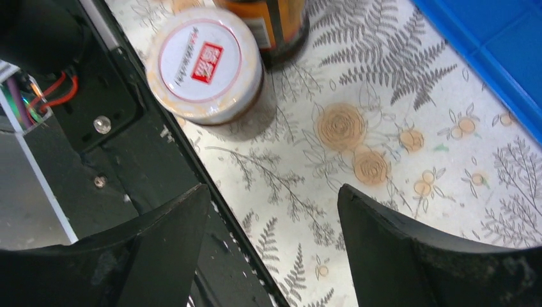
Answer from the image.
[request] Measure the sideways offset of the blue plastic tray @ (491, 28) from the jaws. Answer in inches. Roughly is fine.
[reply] 7 inches to the right, roughly.
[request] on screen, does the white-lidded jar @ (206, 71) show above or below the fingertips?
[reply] In the frame, the white-lidded jar @ (206, 71) is above the fingertips.
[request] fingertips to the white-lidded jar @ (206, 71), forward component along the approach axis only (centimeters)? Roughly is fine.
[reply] 4 centimeters.
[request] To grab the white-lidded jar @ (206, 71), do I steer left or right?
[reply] I'm going with left.
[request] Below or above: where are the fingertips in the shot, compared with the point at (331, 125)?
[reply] The fingertips appear below the point at (331, 125) in the shot.
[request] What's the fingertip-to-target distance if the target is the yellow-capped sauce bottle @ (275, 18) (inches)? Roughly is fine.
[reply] Around 4 inches, I'd say.
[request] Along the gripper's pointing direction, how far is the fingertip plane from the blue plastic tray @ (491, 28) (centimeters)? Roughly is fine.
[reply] 13 centimeters more.
